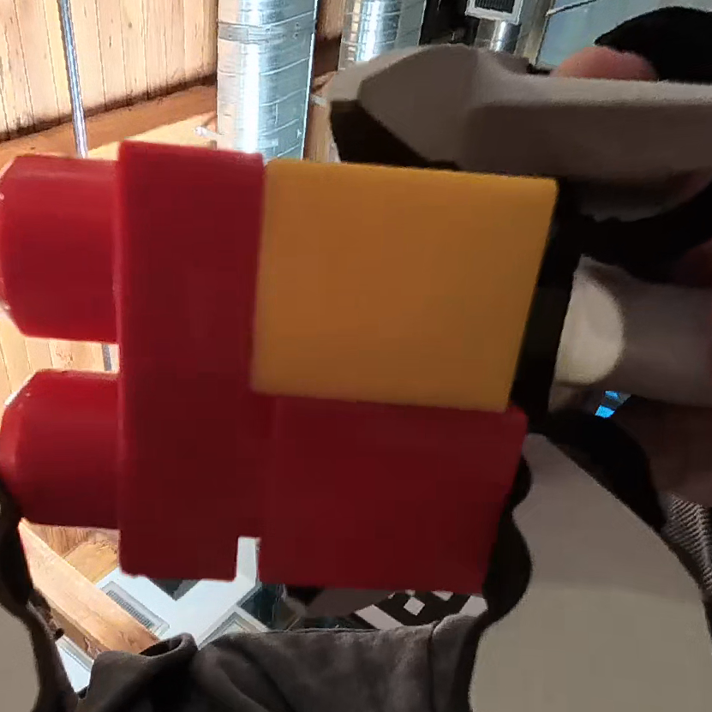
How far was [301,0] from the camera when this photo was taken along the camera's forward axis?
3.11 metres

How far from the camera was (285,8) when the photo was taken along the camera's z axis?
3.06 m

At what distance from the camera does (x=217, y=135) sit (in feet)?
11.14

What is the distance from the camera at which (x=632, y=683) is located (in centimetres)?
7.4
